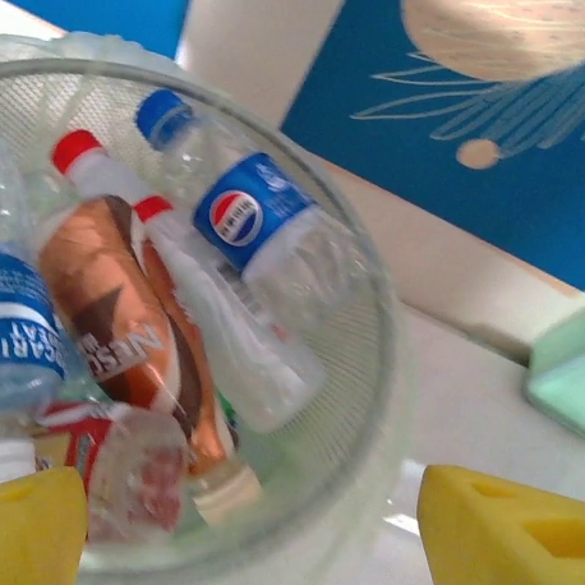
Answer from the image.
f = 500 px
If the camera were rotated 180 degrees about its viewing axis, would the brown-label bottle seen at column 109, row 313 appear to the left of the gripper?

No

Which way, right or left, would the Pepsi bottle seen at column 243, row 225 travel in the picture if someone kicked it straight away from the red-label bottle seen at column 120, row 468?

Right

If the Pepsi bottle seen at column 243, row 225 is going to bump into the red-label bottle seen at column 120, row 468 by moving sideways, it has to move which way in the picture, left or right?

Left

